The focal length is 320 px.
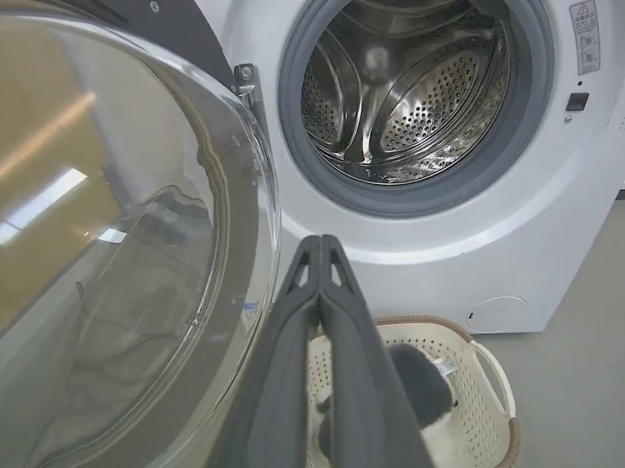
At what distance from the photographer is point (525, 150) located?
417 millimetres

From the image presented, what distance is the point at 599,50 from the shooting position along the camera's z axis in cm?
33.3

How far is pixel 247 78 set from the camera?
382mm

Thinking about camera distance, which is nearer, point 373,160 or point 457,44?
point 457,44

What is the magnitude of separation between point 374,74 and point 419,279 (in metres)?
0.478

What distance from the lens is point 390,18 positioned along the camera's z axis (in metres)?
0.604

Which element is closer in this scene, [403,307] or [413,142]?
[403,307]

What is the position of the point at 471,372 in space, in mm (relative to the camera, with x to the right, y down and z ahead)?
(242, 213, 480)

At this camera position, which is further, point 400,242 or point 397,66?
point 397,66

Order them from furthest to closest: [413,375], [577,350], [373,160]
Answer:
[373,160], [577,350], [413,375]

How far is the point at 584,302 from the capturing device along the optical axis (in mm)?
696

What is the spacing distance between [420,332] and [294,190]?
31.9cm

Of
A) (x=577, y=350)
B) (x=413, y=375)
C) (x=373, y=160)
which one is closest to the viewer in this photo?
(x=413, y=375)

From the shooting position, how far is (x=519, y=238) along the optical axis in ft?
1.573

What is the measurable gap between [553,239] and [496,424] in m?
0.287

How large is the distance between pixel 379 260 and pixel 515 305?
0.283 m

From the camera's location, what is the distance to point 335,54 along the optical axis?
693mm

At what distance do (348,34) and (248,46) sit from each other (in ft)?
1.311

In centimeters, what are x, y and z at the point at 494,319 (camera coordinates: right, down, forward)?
(35.1, 16.6, 60.2)

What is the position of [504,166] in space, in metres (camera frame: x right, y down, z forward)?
(0.268, -0.095, 0.430)

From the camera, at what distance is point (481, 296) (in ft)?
1.846

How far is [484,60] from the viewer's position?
61.3 cm

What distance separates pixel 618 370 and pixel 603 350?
4.6 centimetres
